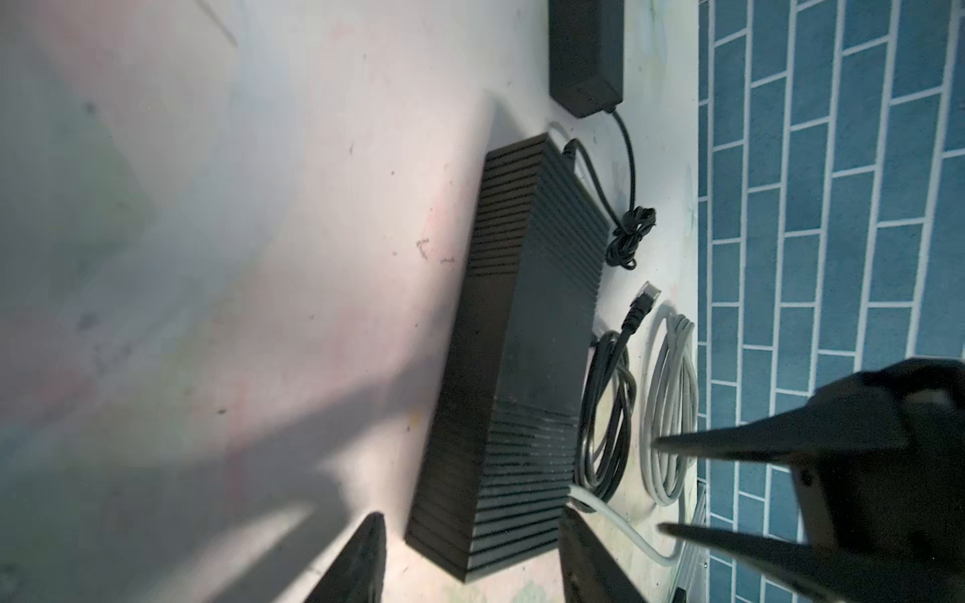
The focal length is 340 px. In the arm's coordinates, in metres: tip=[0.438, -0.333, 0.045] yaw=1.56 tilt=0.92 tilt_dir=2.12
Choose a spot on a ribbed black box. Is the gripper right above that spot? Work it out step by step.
Ribbed black box: pixel (500, 448)
Going straight down, the gripper lands at: (401, 489)
Gap right in the image ≈ 0.022 m
Gap up in the image ≈ 0.013 m
Image right, in the arm's axes = (cos(yaw), sin(yaw)) = (cos(1.56), sin(1.56)) = (0.011, 1.000)
Image up, in the arm's axes = (-sin(yaw), cos(yaw)) = (-1.000, 0.011)
Move = gap right × image right + gap up × image up = 0.022 × (0.011, 1.000) + 0.013 × (-1.000, 0.011) = (-0.013, 0.022) m
Target = tip + move = (0.438, -0.333) + (-0.013, 0.022) = (0.425, -0.311) m
Length of the move = √((-0.013)² + 0.022²) = 0.026 m
Lined up (within 0.02 m)? 0.026 ≥ 0.02, so no
